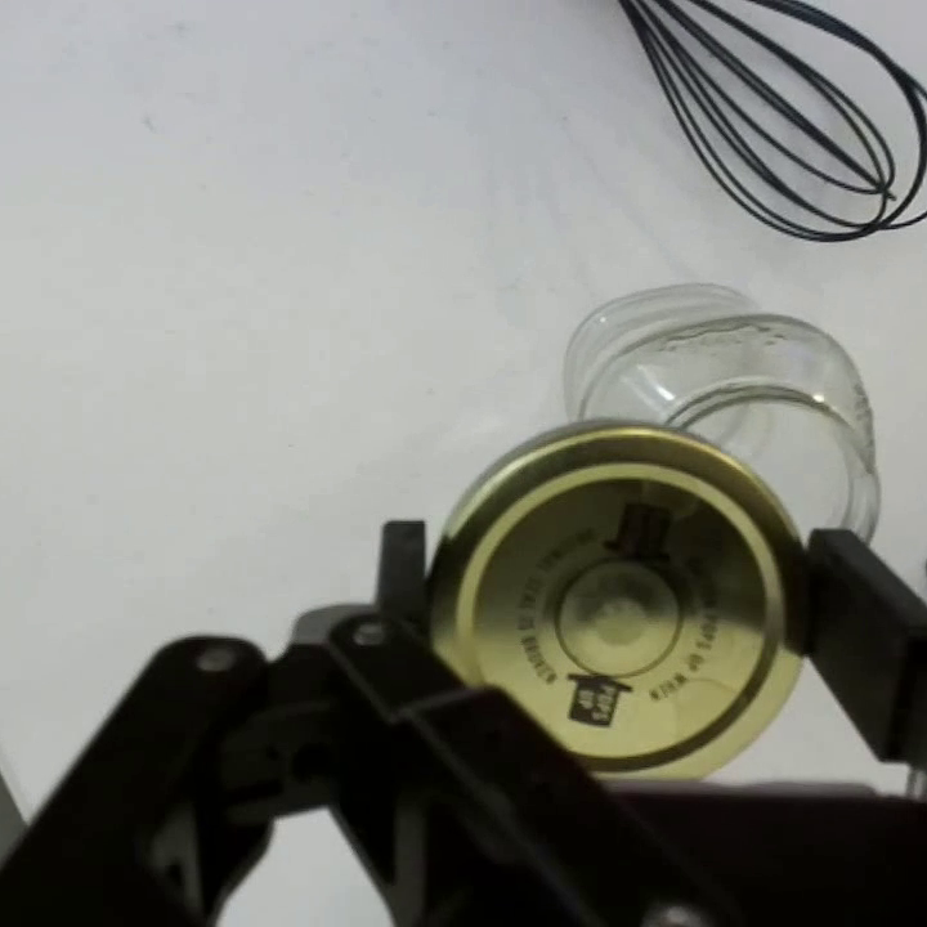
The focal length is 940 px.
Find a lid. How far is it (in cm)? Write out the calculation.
Pixel: (616, 571)
Edge pixels: (478, 483), (784, 701)
Apparent span = √((784 - 478)² + (701 - 483)²) = 376 px
Real span ≈ 6.5 cm
Distance = focal length × real span / apparent span = 940 × 6.5 / 376 = 16.2 cm
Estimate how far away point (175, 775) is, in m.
0.093
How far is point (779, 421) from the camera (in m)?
0.228
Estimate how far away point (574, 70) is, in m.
0.369
